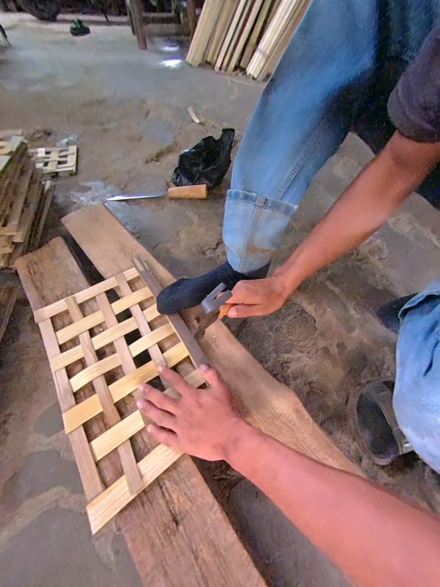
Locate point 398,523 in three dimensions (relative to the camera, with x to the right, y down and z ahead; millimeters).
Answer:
(134, 173, 152)

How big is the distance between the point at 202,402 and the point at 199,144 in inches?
28.92

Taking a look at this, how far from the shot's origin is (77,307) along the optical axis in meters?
0.402

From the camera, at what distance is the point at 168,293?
1.282ft

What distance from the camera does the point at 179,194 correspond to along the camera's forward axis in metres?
0.667

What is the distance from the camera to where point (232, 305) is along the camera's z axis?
328 mm

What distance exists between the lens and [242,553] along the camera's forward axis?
0.822ft

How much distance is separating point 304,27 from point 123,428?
1.934 feet

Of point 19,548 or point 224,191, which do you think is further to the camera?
point 224,191

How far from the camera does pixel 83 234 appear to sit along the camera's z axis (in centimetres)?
49.4

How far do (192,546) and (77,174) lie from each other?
1.033 m

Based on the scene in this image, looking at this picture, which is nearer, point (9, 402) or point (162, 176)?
point (9, 402)

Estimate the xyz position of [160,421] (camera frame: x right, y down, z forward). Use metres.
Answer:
(-0.087, 0.188, 0.295)

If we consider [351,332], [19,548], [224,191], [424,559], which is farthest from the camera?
[224,191]

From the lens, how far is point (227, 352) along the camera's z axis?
37.9 centimetres

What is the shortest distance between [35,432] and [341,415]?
54.0 cm

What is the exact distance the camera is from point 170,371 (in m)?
0.338

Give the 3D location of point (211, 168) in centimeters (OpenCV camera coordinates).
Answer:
(-2.9, -42.1, 67.7)

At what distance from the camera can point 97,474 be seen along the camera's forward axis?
28.0 cm

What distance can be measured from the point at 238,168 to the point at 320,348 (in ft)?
1.298

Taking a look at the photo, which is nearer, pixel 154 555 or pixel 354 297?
pixel 154 555

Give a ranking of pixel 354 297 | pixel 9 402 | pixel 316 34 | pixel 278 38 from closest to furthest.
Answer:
pixel 316 34 < pixel 9 402 < pixel 354 297 < pixel 278 38

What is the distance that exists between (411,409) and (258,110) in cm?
41.8
